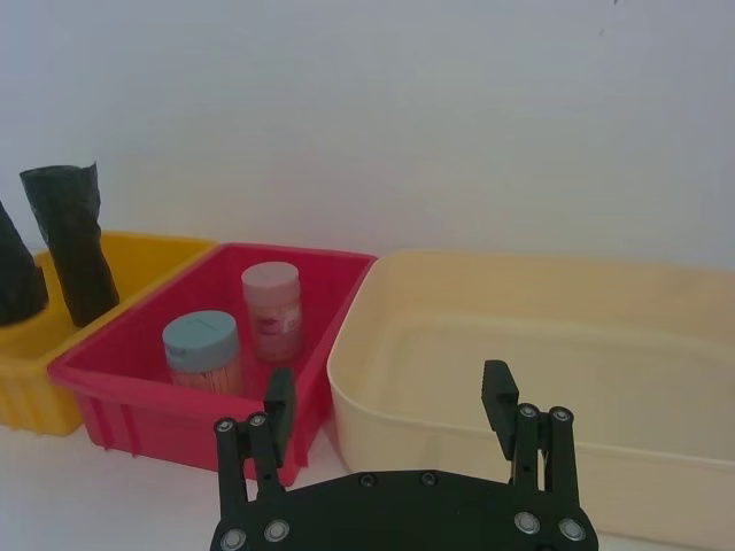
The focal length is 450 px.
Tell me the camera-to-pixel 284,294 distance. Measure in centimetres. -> 39 centimeters
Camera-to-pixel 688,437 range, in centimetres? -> 34 centimeters
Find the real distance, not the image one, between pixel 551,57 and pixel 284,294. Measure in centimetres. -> 32 centimeters
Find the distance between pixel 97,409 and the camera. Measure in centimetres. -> 30 centimeters
